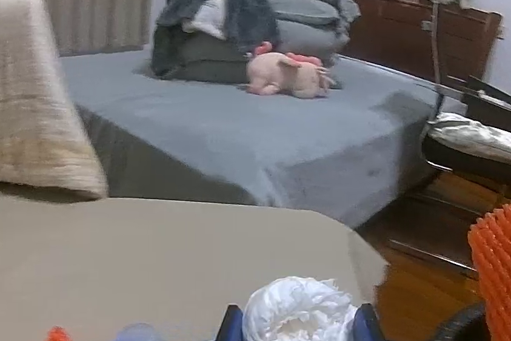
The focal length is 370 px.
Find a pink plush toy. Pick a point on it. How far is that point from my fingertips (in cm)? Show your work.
Where the fingertips would meet: pixel (298, 316), depth ~ 13.1 cm
Pink plush toy: pixel (273, 72), depth ~ 121.8 cm
Ahead = object depth - fingertip depth = 121.8 - 13.1 = 108.7 cm
Right of the fingertips ~ -8.9 cm
Down from the fingertips ~ -54.2 cm
Distance = sqrt(ahead**2 + right**2 + down**2) = sqrt(108.7**2 + (-8.9)**2 + (-54.2)**2) = 121.8 cm
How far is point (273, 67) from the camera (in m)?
1.213
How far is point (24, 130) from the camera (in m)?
0.384
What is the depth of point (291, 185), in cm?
80.2
